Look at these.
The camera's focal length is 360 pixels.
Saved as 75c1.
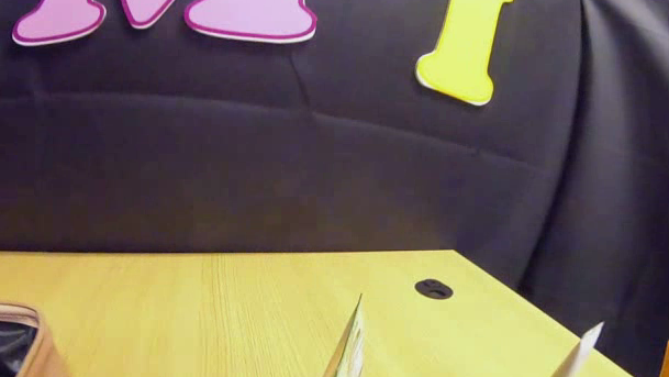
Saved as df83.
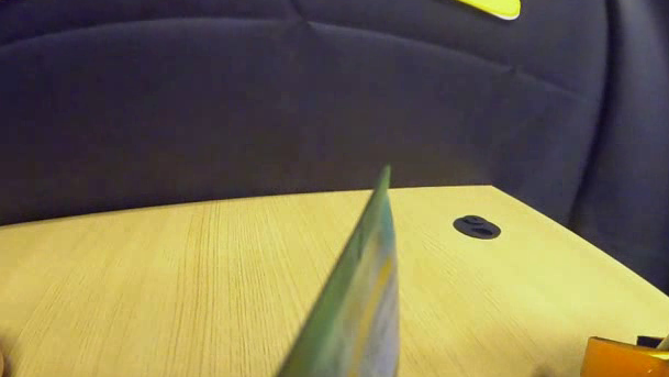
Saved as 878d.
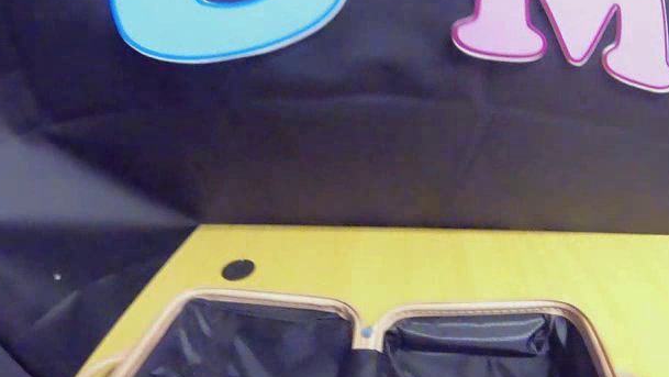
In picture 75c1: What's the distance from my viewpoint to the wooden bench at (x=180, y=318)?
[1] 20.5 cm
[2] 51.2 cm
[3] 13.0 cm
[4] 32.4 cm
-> 4
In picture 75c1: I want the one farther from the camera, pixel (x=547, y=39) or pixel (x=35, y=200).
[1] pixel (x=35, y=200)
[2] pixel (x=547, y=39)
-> 2
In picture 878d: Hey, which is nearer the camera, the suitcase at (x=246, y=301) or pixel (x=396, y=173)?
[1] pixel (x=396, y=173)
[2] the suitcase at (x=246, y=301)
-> 2
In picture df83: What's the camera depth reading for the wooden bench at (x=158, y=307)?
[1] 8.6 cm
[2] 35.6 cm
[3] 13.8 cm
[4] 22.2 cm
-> 4
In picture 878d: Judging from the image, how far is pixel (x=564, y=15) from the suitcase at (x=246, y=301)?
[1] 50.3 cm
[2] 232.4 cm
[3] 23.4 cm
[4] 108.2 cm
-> 1
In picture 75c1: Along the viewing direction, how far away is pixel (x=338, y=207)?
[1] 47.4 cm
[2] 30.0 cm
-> 1
